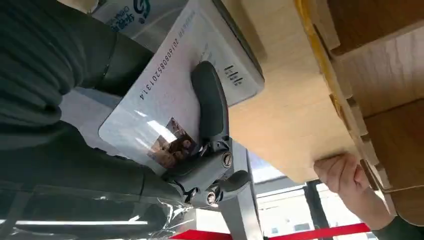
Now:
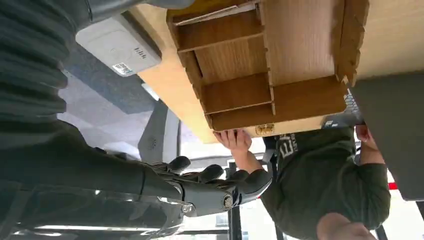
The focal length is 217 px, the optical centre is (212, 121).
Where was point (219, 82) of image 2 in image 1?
[391, 109]
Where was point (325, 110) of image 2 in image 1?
out of view
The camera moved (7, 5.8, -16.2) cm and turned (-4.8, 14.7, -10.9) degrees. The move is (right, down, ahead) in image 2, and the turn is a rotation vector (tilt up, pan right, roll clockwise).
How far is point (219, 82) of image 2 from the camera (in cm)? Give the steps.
In image 1: (391, 109)
Lens distortion: small
With the camera's turn undone = (391, 109) rotated by (4.8, -14.7, 10.9) degrees = (314, 118)
Disparity in x = 314 - 219 = 95 px
Pixels from centre = 314 - 212 = 102 px
Depth = (focal length × move right - pixels from centre × move ahead) / disparity = (217 × 7 - 102 × (-16.2)) / 95 = (1519 - (-1652.4)) / 95 = 3171.4 / 95 = 33.4 cm
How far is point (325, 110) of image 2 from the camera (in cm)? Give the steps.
In image 1: out of view, so can't triangulate
Depth by eye ≈ 29.2 cm
